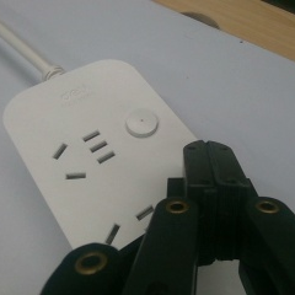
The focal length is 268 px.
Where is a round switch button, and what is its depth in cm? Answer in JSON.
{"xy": [141, 123], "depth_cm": 12.1}
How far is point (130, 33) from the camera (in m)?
0.196
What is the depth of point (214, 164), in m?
0.084
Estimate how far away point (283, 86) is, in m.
0.191
